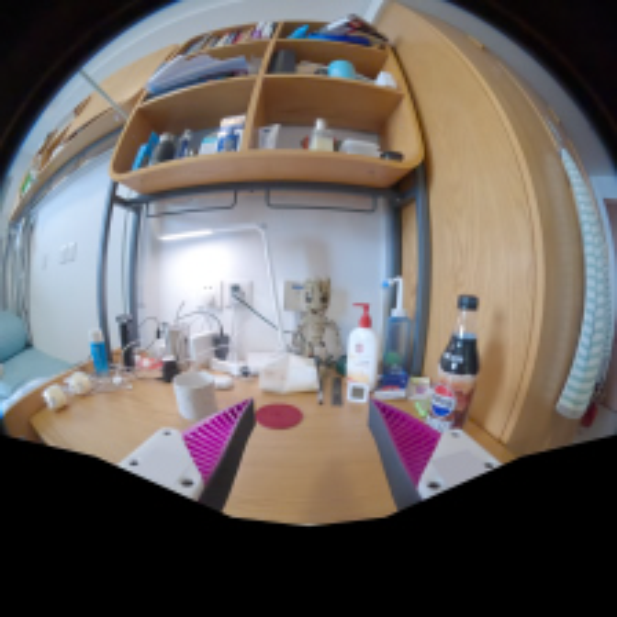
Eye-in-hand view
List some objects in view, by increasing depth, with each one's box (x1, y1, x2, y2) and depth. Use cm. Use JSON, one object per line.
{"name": "pepsi bottle", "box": [427, 295, 479, 432], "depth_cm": 26.4}
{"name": "white mug", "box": [174, 372, 218, 421], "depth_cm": 36.8}
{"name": "red round coaster", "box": [256, 405, 303, 430], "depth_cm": 41.6}
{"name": "white digital clock", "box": [347, 380, 369, 402], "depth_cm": 48.7}
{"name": "white pump bottle", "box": [347, 303, 377, 391], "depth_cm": 52.1}
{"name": "blue bottle", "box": [380, 278, 413, 388], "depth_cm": 58.3}
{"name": "groot figurine", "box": [292, 278, 342, 361], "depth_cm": 62.3}

